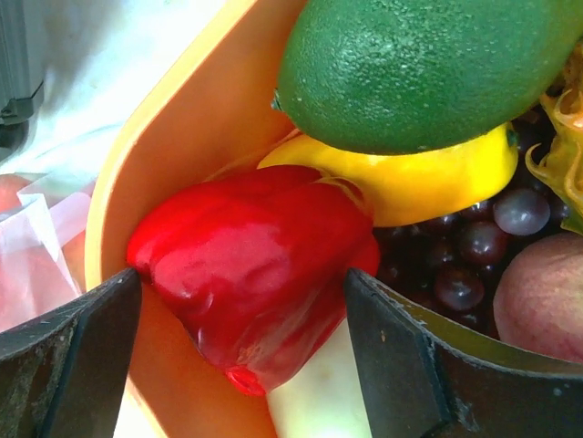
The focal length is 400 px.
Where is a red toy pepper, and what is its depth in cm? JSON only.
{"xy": [244, 250], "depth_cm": 12.8}
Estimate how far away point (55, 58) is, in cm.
35.7
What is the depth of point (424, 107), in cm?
10.7
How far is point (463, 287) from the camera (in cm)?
17.3
